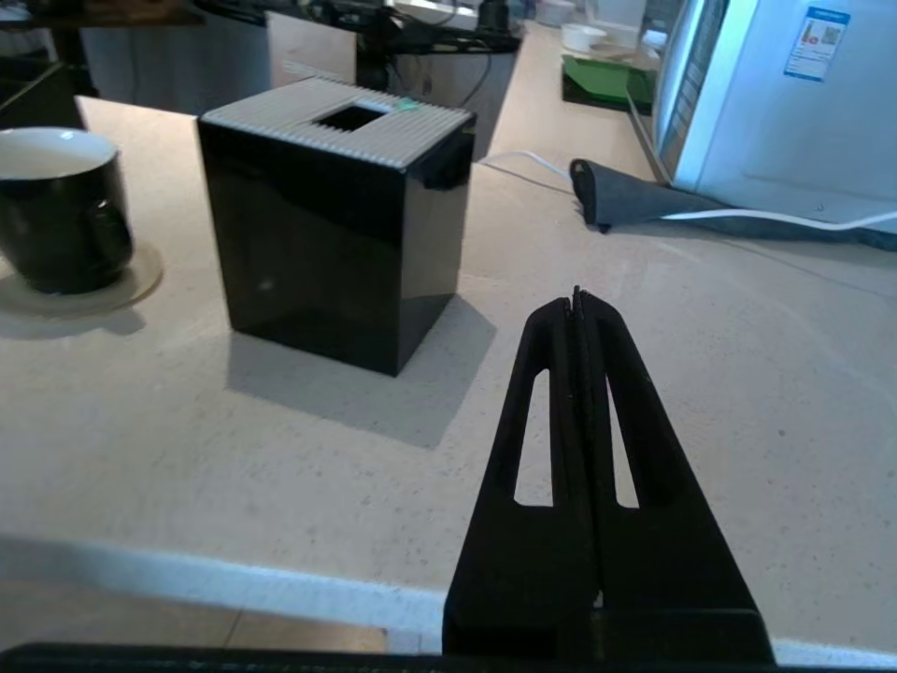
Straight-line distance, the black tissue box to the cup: 19.9 cm.
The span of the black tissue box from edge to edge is 16.9 cm.
